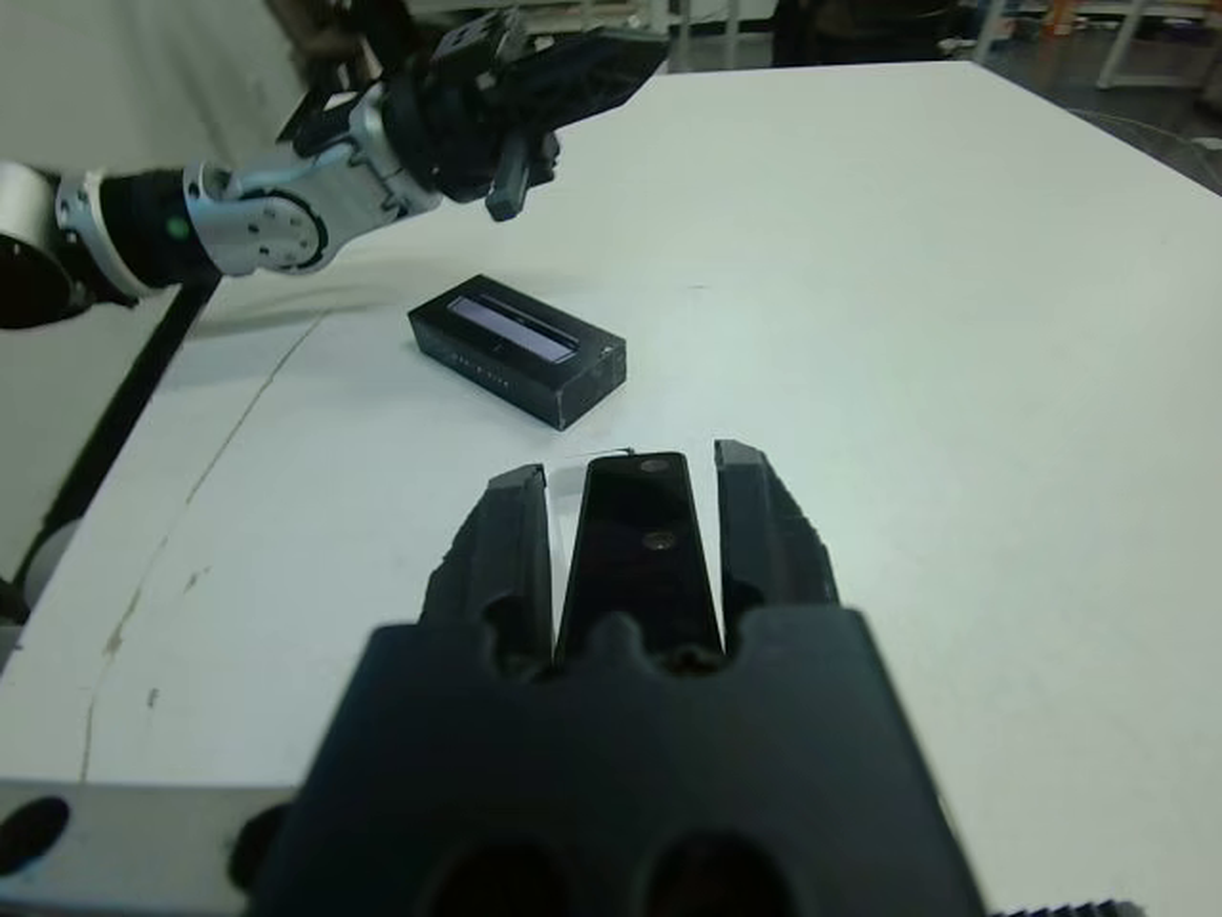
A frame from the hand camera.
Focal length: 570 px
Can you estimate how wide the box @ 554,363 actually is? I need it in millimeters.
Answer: 57
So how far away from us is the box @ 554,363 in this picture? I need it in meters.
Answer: 0.28
